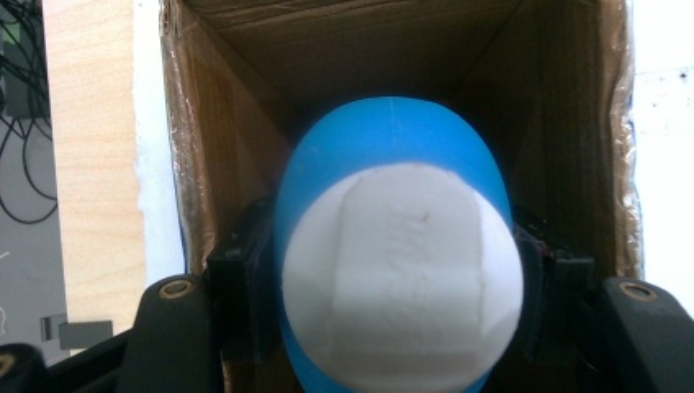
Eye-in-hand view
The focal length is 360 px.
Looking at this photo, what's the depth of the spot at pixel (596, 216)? 2.8 in.
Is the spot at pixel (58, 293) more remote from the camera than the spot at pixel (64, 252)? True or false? True.
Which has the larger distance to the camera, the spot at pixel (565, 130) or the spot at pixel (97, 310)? The spot at pixel (97, 310).
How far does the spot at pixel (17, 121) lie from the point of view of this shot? 41.4 in.
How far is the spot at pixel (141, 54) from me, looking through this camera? 10.4 in.
